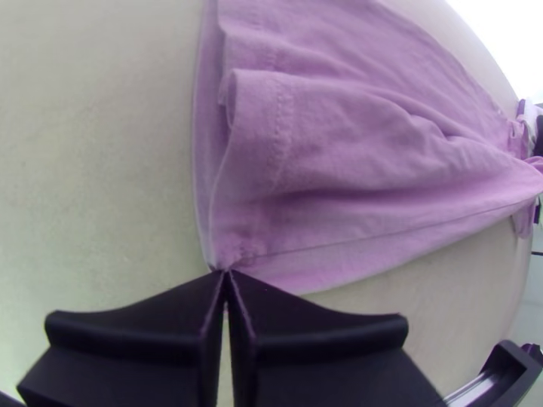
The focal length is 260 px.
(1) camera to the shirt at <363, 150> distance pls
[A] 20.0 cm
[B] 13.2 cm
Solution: B
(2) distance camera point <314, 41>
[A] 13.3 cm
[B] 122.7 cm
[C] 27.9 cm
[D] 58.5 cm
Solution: A
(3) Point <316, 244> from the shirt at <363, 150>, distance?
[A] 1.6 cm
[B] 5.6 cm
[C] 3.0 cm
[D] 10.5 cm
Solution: B
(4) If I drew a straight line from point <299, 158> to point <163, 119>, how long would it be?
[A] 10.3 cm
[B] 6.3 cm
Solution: B
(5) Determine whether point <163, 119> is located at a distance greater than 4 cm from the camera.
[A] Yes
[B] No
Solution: A
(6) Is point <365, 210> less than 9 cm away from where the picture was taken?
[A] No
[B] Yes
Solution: A
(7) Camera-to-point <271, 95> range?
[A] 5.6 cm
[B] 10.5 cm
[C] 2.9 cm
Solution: B
